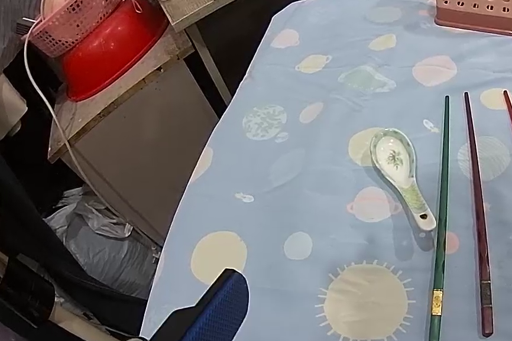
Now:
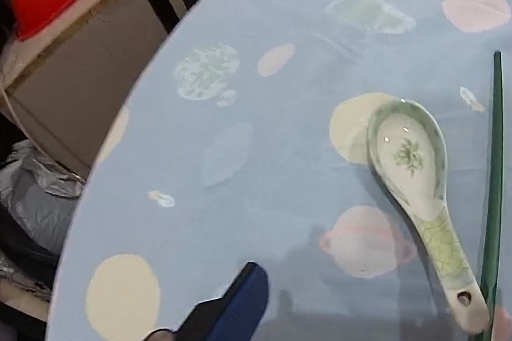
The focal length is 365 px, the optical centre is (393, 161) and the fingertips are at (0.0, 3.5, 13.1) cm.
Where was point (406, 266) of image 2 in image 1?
[396, 215]
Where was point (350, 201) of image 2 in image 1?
[363, 185]
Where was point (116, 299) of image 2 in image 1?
[213, 258]
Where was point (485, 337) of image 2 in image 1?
[442, 248]
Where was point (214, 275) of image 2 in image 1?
[283, 233]
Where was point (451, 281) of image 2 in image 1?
[417, 211]
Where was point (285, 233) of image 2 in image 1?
[326, 205]
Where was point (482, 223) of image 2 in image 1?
[438, 190]
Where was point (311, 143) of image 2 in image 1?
[338, 158]
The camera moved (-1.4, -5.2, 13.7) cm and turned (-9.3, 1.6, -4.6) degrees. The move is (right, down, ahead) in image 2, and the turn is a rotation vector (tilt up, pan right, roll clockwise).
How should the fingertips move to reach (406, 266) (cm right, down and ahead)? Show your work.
Match in image 1: (396, 215)
Lens distortion: small
Without the rotation = (396, 215) rotated by (9.3, -1.6, 4.6) degrees = (384, 155)
Shift in y = 155 - 266 = -111 px
Pixels from centre = 155 - 161 = -6 px
Depth = (focal length * move down - pixels from centre * move ahead) / shift = (365 * (-5.2) - (-6) * 13.7) / (-111) = (-1898 - (-82.2)) / (-111) = -1815.8 / (-111) = 16.4 cm
Right of the camera ≈ 0.6 cm
Down from the camera ≈ 4.9 cm
Offset = (right, down, depth) - fingertips = (0.6, 4.9, 16.4) - (0.0, 3.5, 13.1) = (0.6, 1.4, 3.3) cm
Is that point where the fingertips would close? no
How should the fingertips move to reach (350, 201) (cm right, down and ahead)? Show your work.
Match in image 1: (363, 185)
Lens distortion: small
Without the rotation = (363, 185) rotated by (9.3, -1.6, 4.6) degrees = (353, 123)
Shift in y = 123 - 201 = -78 px
Pixels from centre = 123 - 161 = -38 px
Depth = (focal length * move down - pixels from centre * move ahead) / shift = (365 * (-5.2) - (-38) * 13.7) / (-78) = (-1898 - (-520.6)) / (-78) = -1377.4 / (-78) = 17.7 cm
Right of the camera = (x - centre x) * depth / focal length = (350 - 393) * 17.7 / 365 = -2.1 cm
Down from the camera = (y - centre y) * depth / focal length = (201 - 161) * 17.7 / 365 = 1.9 cm
Offset = (right, down, depth) - fingertips = (-2.1, 1.9, 17.7) - (0.0, 3.5, 13.1) = (-2.1, -1.6, 4.6) cm
Is that point where the fingertips would close? no
